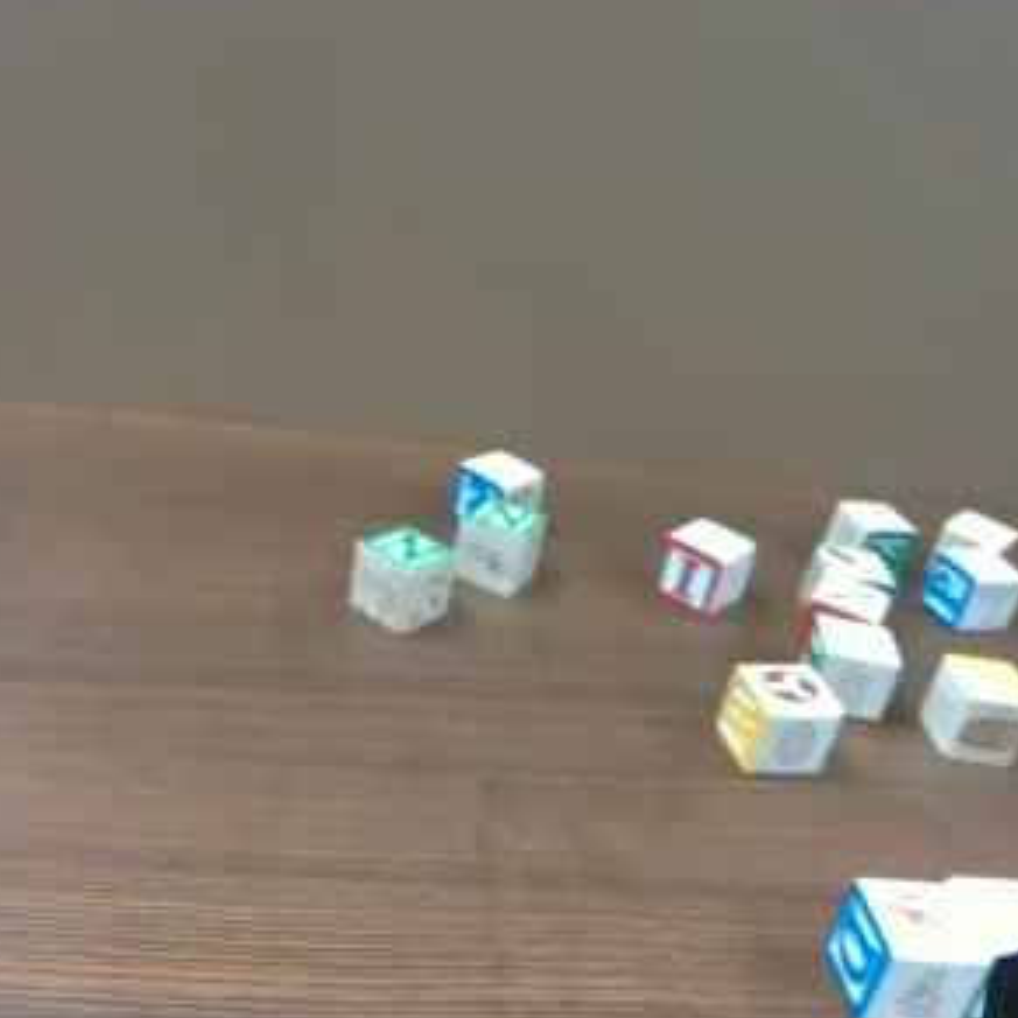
**depth from camera for the green-faced cube at (x=400, y=564)
Use a full sentence.**
From the lens, the green-faced cube at (x=400, y=564) is about 447 millimeters away.

**Would you say the green-faced cube at (x=400, y=564) is wider than 70 millimeters?**
no

